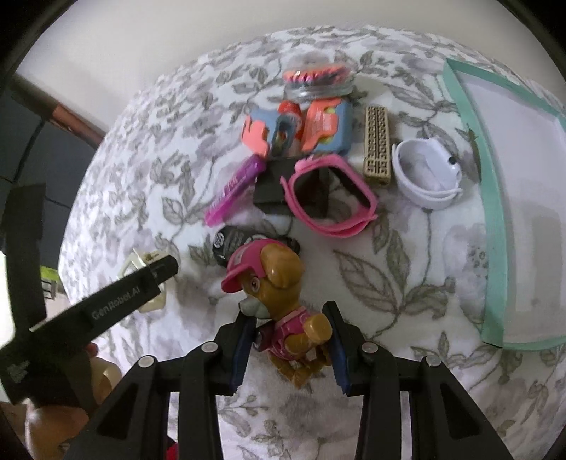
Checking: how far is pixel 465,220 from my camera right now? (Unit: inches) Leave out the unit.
4.9
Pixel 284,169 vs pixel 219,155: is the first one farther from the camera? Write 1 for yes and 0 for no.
0
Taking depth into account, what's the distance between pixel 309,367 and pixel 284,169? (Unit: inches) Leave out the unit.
5.1
